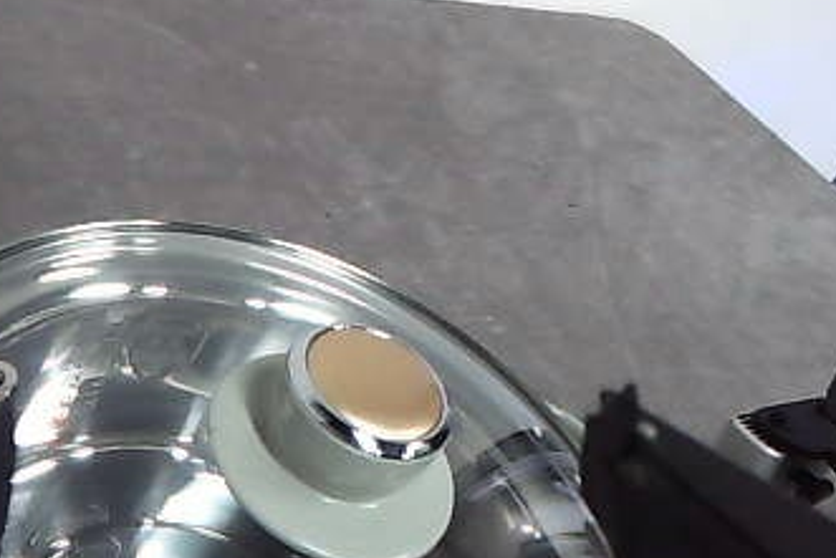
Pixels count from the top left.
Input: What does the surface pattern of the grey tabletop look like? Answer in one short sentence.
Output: It has a mottled, cloudy grey pattern, a bit like stone or concrete.
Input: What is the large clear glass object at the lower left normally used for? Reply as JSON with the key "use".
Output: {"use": "covering a pot or pan while cooking"}
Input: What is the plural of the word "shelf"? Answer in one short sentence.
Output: The plural of "shelf" is "shelves".
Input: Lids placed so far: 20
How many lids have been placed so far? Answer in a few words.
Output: 20 lids
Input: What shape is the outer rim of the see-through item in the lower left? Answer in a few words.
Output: Round, with a curved edge.
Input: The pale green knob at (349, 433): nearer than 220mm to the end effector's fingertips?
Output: Yes.
